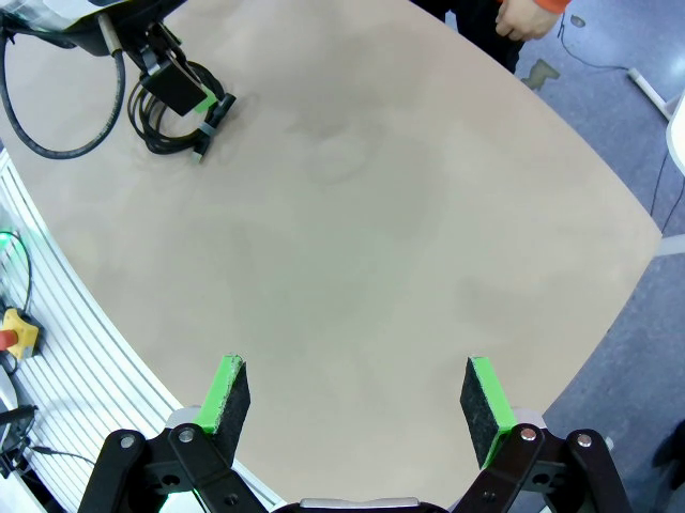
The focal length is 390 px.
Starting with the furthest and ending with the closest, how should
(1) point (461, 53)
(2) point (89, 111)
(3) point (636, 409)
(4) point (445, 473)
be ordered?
(3) point (636, 409)
(2) point (89, 111)
(1) point (461, 53)
(4) point (445, 473)

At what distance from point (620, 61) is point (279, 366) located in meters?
1.950

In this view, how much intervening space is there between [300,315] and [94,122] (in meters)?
0.426

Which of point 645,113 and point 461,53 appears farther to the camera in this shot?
point 645,113

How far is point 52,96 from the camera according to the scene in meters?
0.481

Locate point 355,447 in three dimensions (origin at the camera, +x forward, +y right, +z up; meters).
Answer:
(0.417, 0.015, -0.212)

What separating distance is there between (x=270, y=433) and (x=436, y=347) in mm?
219

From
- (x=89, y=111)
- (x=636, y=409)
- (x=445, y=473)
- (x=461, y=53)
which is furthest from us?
(x=636, y=409)

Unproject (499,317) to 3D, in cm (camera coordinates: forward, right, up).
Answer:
(41.6, 18.0, -6.0)

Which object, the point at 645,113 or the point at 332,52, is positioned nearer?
the point at 332,52

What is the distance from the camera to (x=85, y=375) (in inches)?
23.59

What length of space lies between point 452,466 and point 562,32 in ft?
5.926

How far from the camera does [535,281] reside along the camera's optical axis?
1.364 ft

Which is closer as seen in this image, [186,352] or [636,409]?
[186,352]

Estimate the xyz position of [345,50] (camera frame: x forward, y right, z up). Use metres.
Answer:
(0.448, 0.003, 0.280)

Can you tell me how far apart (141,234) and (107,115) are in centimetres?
20.4

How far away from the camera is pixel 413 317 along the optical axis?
1.388ft

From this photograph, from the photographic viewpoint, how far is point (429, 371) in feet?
1.372

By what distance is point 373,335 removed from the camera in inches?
16.72

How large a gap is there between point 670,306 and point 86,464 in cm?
205.4

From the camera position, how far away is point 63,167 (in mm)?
468

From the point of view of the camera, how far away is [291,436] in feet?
1.387

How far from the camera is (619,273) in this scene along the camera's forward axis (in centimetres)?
40.8
